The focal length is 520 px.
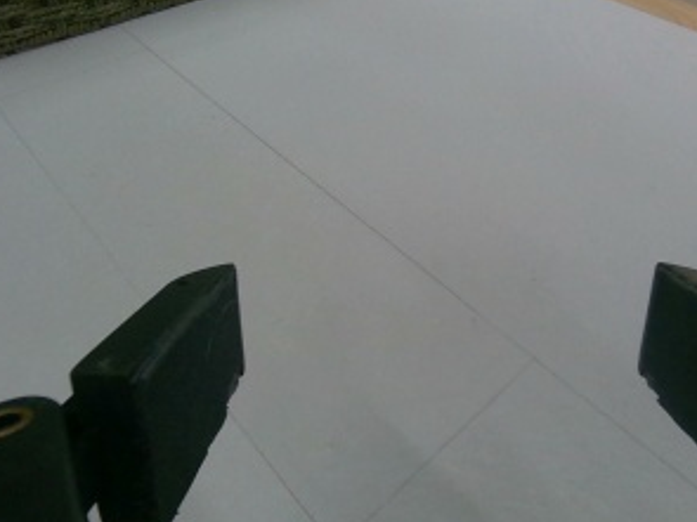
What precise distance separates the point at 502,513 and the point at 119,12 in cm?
37.6

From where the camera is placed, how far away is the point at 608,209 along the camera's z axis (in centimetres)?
23.3

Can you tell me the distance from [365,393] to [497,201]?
4.51 inches

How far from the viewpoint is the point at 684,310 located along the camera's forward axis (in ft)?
0.276

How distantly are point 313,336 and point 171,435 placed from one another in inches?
4.99

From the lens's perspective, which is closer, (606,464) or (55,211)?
(606,464)

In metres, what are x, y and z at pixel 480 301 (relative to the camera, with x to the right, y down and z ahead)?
(0.053, 0.016, 0.203)

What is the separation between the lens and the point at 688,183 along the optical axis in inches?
9.52

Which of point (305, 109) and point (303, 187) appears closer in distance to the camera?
point (303, 187)

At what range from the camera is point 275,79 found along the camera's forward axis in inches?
12.31

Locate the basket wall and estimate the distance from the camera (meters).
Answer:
[36,15], 0.331 meters

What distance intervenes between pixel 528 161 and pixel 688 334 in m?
0.188

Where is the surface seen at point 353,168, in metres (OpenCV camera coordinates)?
(0.003, -0.046, 0.258)

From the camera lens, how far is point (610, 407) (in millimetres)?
171

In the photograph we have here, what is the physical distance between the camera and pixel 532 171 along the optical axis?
9.93 inches

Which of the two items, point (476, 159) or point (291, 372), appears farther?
point (476, 159)

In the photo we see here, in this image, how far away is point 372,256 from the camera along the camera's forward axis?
22.1cm

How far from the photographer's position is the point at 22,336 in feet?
0.662
